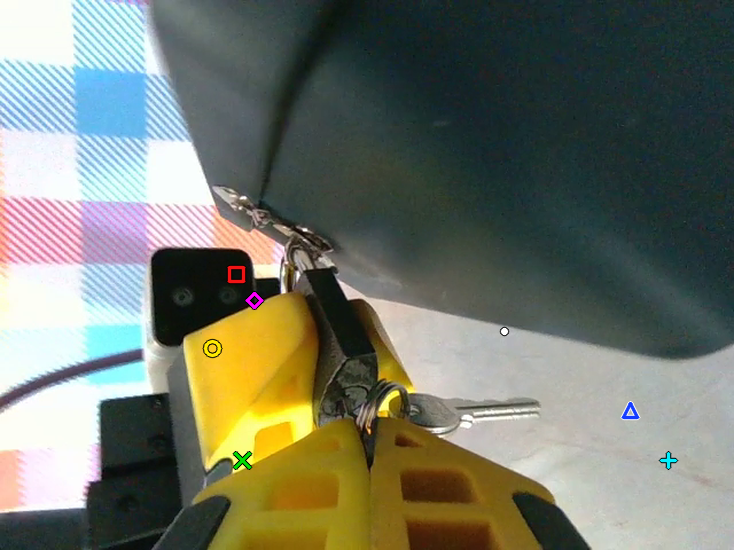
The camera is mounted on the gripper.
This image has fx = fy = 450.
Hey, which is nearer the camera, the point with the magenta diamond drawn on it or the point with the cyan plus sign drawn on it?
point with the cyan plus sign drawn on it
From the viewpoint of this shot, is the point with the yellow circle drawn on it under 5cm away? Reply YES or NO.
NO
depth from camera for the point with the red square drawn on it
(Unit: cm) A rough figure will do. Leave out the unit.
19
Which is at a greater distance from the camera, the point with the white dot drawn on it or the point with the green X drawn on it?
point with the white dot drawn on it
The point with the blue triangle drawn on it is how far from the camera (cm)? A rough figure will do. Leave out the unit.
14
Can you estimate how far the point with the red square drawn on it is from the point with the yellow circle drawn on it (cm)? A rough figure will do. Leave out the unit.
9
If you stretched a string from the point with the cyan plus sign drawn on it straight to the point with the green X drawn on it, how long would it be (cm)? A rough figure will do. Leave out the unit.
12
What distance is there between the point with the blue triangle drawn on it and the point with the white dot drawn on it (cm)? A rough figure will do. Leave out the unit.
7
